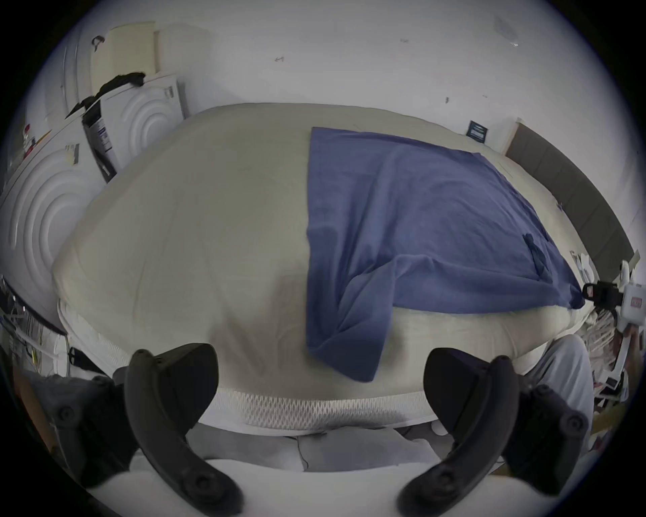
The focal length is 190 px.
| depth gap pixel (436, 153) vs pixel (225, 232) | 0.204 m |
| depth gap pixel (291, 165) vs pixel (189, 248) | 0.108 m |
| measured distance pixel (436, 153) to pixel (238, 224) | 0.517 m |
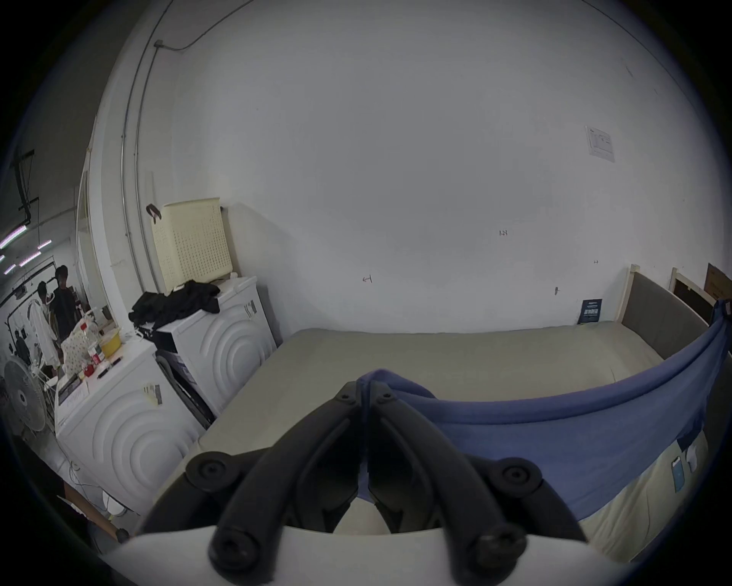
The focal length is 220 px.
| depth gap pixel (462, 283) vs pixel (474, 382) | 0.273 m |
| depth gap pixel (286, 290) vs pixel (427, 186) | 0.379 m |
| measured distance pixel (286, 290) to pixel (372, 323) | 0.523 m |
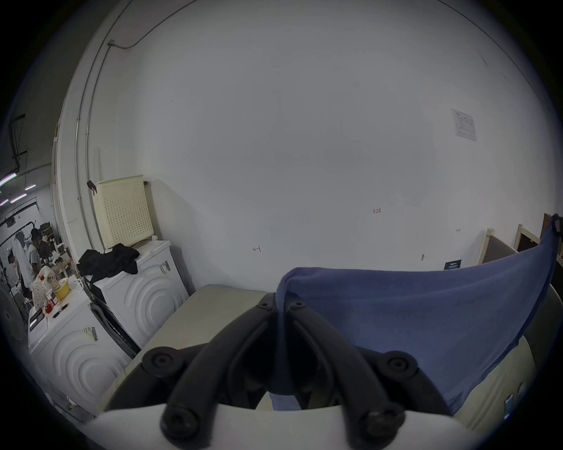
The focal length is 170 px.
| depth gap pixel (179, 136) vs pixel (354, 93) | 0.241 m |
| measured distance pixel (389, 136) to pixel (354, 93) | 0.262 m |
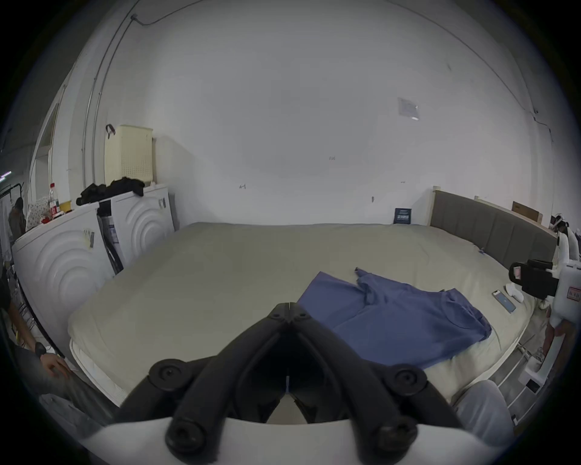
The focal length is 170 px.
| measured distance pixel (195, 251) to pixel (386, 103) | 1.638 m |
